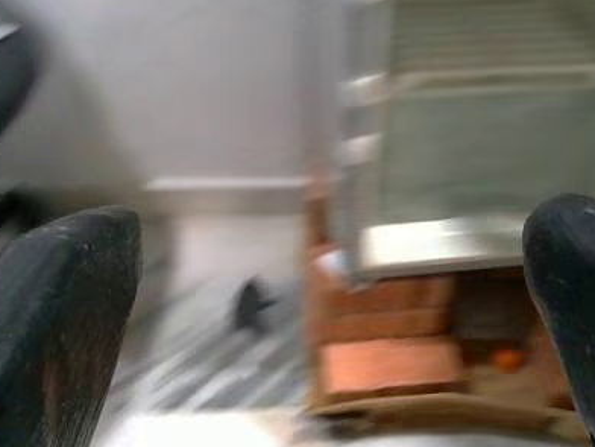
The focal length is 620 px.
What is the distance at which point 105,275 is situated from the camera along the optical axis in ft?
0.278

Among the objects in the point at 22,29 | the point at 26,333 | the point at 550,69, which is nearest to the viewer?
the point at 26,333

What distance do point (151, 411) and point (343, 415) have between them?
12.00 inches

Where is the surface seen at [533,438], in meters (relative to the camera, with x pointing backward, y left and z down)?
(-0.937, -0.353, 0.321)

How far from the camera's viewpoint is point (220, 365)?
105.5 cm

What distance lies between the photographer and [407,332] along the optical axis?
39.52 inches

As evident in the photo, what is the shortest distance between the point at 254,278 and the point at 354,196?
45.2cm

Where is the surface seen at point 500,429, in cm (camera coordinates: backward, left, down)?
(-94.8, -30.6, 31.1)

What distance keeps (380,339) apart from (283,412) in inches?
7.52

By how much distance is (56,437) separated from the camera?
7.1 cm

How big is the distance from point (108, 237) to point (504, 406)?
942mm

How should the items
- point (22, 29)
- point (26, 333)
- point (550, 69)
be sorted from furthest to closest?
point (22, 29) → point (550, 69) → point (26, 333)

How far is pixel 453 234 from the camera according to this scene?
932 millimetres

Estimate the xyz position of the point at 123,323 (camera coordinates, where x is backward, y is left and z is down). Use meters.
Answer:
(-0.098, 0.027, 0.016)

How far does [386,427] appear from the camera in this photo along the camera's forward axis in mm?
956

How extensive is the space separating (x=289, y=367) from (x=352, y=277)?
0.238 m

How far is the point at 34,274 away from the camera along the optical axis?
0.070m

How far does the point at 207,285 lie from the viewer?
1.203m

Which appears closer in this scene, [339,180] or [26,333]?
[26,333]

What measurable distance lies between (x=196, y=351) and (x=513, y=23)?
740 millimetres

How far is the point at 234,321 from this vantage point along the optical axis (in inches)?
44.46

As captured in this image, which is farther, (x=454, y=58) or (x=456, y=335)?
(x=456, y=335)

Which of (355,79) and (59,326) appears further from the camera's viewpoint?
(355,79)
